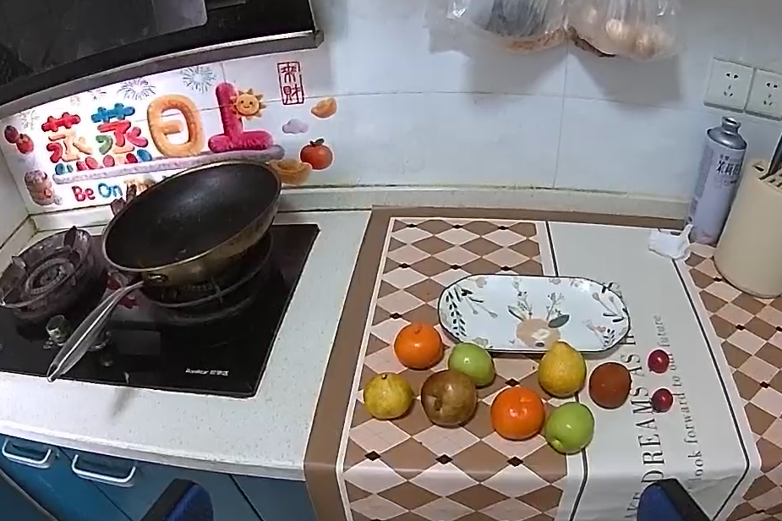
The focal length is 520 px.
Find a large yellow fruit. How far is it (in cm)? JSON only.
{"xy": [560, 375], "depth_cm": 62.6}
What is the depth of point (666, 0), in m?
0.59
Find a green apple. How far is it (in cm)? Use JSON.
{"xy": [570, 425], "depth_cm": 57.6}
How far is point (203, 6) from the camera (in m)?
0.52
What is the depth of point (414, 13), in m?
0.73
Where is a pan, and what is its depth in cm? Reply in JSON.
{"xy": [194, 222], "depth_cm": 84.6}
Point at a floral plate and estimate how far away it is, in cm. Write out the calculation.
Position in the image: (513, 314)
Edge pixels: (438, 313), (627, 313)
Span in pixels = 627 - 438 = 189 px
True span ~ 28.3 cm
Distance = focal length * true span / span in pixels = 520 * 28.3 / 189 = 77.9 cm
